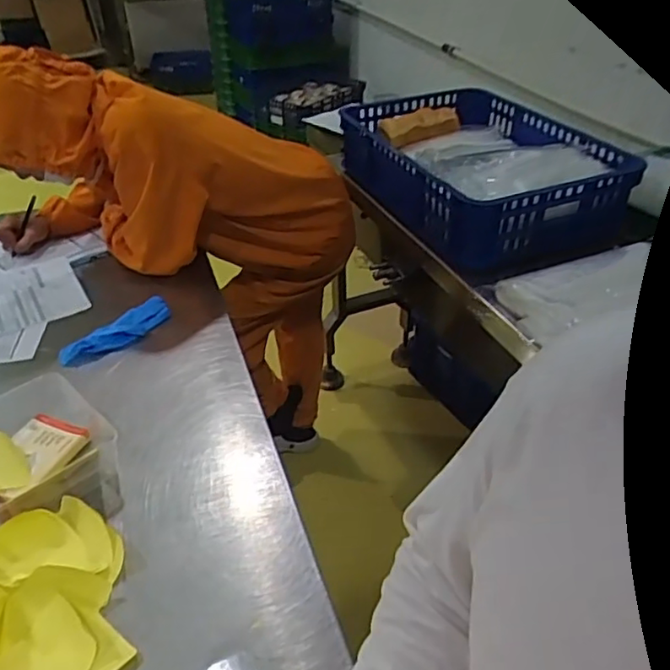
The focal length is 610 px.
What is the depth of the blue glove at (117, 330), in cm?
105.1
